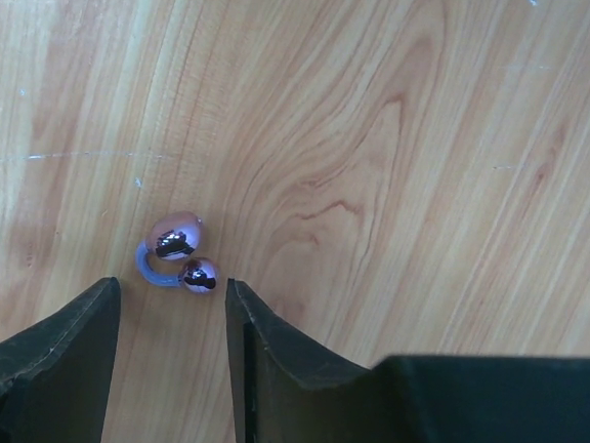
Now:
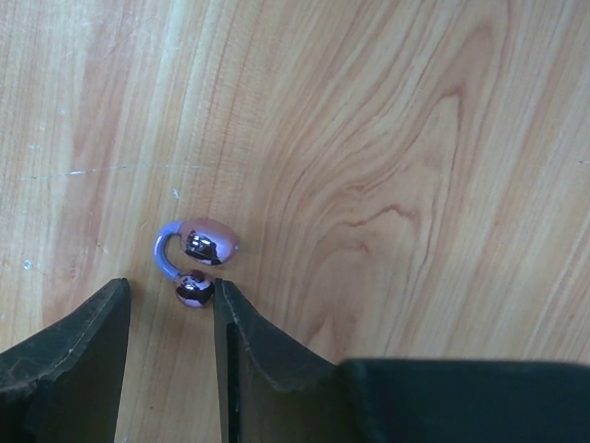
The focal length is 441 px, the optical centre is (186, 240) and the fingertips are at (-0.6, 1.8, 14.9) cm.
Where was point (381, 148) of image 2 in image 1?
[333, 146]
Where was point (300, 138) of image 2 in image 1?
[260, 133]
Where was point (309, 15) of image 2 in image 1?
[273, 15]
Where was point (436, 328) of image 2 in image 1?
[373, 314]
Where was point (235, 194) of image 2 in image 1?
[196, 184]
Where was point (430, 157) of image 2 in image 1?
[375, 157]
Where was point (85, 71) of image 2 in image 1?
[48, 51]
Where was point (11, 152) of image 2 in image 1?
out of view
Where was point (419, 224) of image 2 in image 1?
[362, 218]
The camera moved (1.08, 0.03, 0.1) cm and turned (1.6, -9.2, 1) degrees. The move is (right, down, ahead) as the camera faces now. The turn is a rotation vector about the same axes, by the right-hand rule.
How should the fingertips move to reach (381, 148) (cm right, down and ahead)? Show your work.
In image 1: (333, 146)
Lens distortion: small
Corrected for the turn = (333, 146) rotated by (-1.6, 9.2, -1) degrees = (414, 149)
Shift in x = 414 - 381 = 33 px
Pixels from centre = 414 - 186 = 228 px
Depth = (focal length * move right - pixels from centre * move ahead) / shift = (441 * 1.08 - 228 * 0.1) / 33 = (476.28 - 22.8) / 33 = 453.48 / 33 = 13.7 cm
Right of the camera = (x - centre x) * depth / focal length = (381 - 186) * 13.7 / 441 = 6.1 cm
Down from the camera = (y - centre y) * depth / focal length = (148 - 240) * 13.7 / 441 = -2.9 cm
Offset = (right, down, depth) - fingertips = (6.1, -2.9, 13.7) - (-0.6, 1.8, 14.9) = (6.7, -4.7, -1.2) cm
Between the fingers? no
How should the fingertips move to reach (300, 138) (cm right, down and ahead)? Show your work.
In image 1: (260, 133)
Lens distortion: small
Corrected for the turn = (260, 133) rotated by (-1.6, 9.2, -1) degrees = (333, 140)
Shift in x = 333 - 300 = 33 px
Pixels from centre = 333 - 186 = 147 px
Depth = (focal length * move right - pixels from centre * move ahead) / shift = (441 * 1.08 - 147 * 0.1) / 33 = (476.28 - 14.7) / 33 = 461.58 / 33 = 14.0 cm
Right of the camera = (x - centre x) * depth / focal length = (300 - 186) * 14.0 / 441 = 3.6 cm
Down from the camera = (y - centre y) * depth / focal length = (138 - 240) * 14.0 / 441 = -3.2 cm
Offset = (right, down, depth) - fingertips = (3.6, -3.2, 14.0) - (-0.6, 1.8, 14.9) = (4.2, -5.0, -0.9) cm
Between the fingers? no
